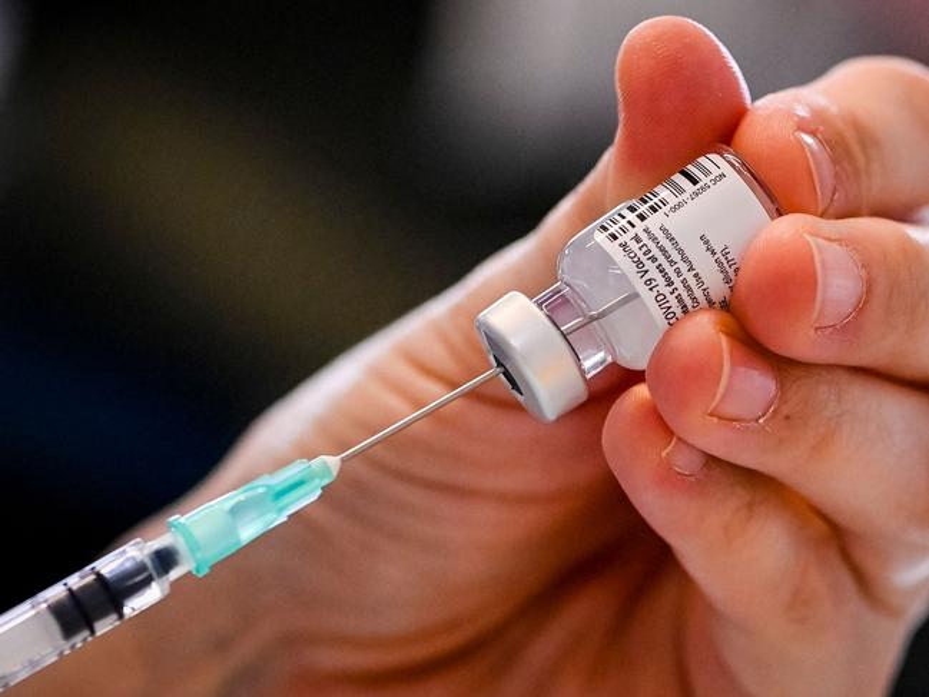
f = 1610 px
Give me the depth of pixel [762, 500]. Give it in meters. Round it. approx. 0.18m
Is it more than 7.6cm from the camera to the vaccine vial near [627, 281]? yes
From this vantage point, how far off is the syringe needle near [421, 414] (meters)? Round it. approx. 0.17m
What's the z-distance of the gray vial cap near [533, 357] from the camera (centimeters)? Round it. approx. 17cm
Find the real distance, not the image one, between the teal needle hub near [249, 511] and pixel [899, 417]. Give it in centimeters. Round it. approx. 7cm
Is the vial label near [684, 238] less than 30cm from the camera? yes
